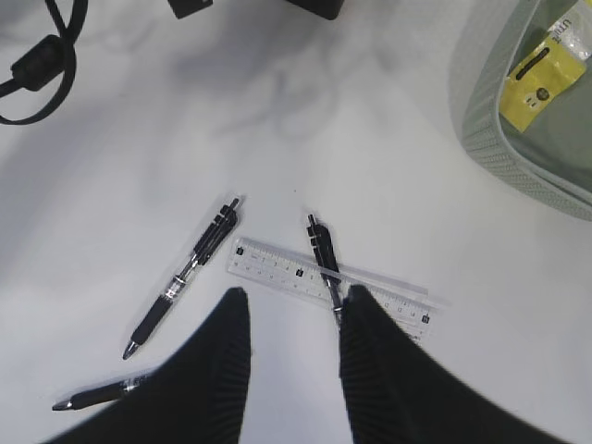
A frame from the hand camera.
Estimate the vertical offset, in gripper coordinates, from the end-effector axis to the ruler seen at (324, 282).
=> down: 130 millimeters
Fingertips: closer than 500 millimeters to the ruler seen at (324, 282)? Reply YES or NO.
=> YES
